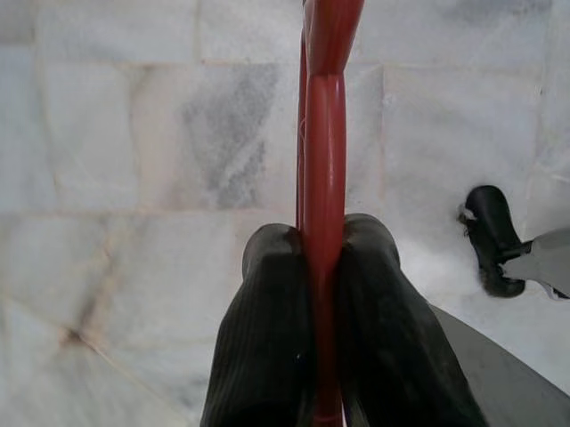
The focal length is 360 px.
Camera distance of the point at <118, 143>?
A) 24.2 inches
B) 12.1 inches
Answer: A
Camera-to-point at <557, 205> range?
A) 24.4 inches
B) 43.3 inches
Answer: A
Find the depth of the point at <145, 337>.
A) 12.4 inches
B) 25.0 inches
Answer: B
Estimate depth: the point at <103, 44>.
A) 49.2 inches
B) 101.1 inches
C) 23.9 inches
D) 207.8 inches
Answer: C
